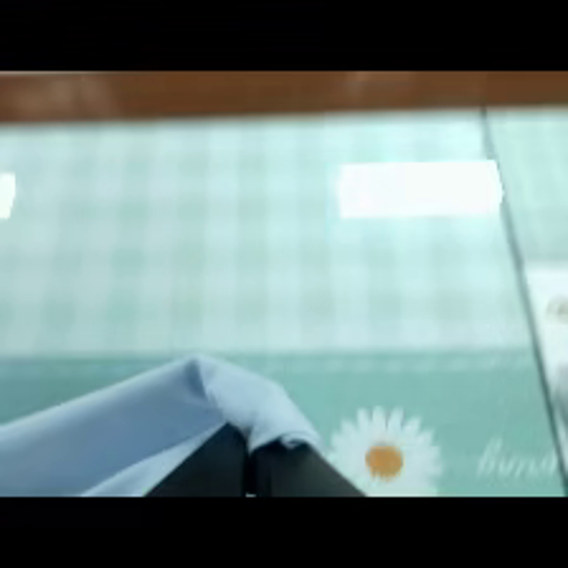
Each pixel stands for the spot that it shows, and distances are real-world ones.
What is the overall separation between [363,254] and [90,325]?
0.338 m

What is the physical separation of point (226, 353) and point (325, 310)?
0.411 ft

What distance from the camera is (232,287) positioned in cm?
69.6

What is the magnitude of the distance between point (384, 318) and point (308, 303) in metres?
0.089

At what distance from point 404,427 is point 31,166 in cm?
58.5

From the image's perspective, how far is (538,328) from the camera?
25.56 inches

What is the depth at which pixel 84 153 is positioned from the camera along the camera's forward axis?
2.605 feet

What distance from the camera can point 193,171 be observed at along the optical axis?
2.539ft

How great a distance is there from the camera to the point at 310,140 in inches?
30.93

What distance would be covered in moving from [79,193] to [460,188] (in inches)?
19.37

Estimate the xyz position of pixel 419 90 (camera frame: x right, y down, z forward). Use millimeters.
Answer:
(239, -312, 804)

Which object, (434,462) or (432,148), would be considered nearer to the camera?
(434,462)

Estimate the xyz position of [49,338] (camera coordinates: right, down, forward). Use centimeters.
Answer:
(-23.0, 2.6, 68.1)

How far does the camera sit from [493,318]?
0.658 metres

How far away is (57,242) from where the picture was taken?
73.8cm

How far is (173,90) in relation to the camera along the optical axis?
83.2cm

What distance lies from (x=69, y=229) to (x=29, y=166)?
12.3 cm

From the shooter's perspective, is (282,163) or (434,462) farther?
(282,163)

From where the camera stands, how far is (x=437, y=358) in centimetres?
64.1

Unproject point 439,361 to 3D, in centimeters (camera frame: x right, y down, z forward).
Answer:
(21.3, 4.9, 64.0)
